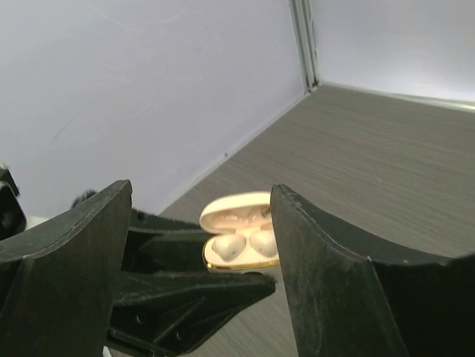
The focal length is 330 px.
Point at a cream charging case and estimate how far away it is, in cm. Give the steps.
Pixel: (242, 247)
Edge pixels: (232, 195), (243, 272)
Size in pixels = sqrt((243 - 232)**2 + (272 - 195)**2) = 78 px
Physical size ~ 4.2 cm
Depth = focal length * physical size / size in pixels = 330 * 4.2 / 78 = 17.8 cm
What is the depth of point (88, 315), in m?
0.10
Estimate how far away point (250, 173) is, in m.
0.65
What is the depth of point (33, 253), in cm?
7.2
